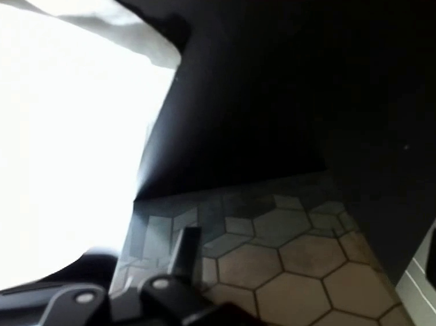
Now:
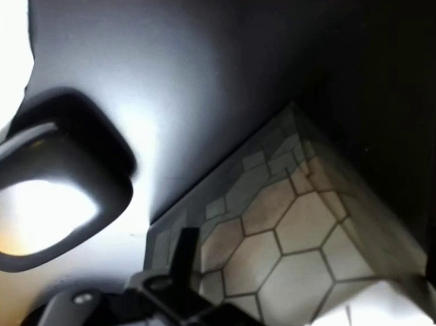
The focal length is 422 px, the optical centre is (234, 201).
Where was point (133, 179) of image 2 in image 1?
hidden
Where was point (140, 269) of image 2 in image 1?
out of view
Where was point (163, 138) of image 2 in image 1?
hidden
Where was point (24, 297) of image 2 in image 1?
out of view
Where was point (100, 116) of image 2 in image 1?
hidden
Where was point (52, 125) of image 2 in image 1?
hidden
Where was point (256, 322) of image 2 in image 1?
on the gripper
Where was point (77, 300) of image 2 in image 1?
on the gripper
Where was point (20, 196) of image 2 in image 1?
out of view
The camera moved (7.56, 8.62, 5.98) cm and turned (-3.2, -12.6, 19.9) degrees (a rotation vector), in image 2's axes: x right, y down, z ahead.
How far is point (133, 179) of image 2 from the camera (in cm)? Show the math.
Same point in image 1: hidden, so can't triangulate
Depth ≈ 22.7 cm
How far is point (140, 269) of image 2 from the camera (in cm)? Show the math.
Same point in image 1: out of view, so can't triangulate
Depth ≈ 26.1 cm
